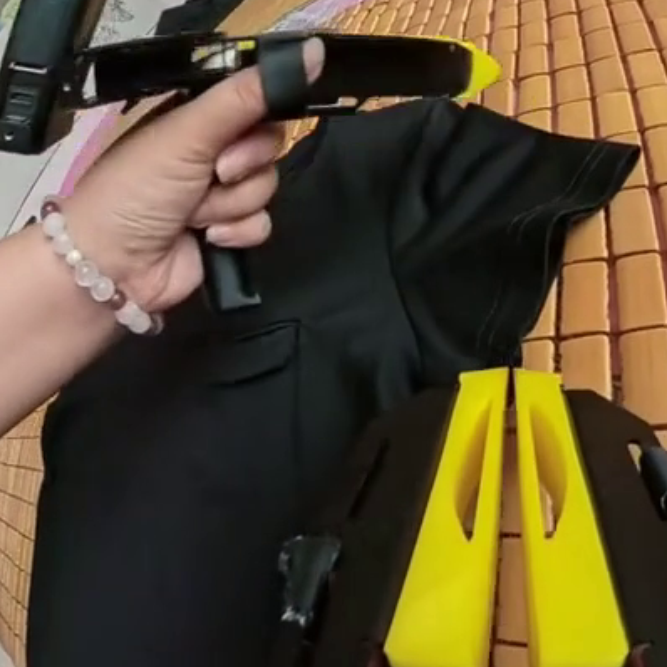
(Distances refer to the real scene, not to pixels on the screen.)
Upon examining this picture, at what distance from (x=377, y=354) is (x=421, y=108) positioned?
6.56 inches

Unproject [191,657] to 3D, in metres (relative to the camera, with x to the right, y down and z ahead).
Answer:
(-0.082, 0.152, 0.202)

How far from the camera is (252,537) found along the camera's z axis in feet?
0.672

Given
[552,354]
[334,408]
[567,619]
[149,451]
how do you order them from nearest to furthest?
[567,619]
[552,354]
[334,408]
[149,451]

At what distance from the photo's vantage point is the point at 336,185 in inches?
11.60

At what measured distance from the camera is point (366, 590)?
66mm

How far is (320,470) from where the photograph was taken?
0.640ft

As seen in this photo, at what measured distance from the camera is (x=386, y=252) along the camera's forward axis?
23.3 centimetres

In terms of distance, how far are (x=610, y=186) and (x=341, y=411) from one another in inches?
5.87

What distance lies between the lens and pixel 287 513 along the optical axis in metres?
0.197

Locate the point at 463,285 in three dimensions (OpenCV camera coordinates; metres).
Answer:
(0.053, -0.020, 0.190)

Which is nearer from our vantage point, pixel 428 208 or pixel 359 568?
pixel 359 568

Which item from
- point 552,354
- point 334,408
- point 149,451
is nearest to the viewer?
point 552,354

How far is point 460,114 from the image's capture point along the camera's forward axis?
0.246 metres

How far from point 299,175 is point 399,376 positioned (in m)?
0.205

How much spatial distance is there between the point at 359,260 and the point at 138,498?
0.203 metres

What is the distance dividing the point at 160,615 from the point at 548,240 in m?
0.271

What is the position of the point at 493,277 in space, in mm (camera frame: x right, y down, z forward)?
(64, -24, 183)

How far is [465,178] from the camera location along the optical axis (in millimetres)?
220

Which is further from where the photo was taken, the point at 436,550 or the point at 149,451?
the point at 149,451

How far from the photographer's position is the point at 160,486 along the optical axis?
276mm

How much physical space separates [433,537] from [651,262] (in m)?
0.137
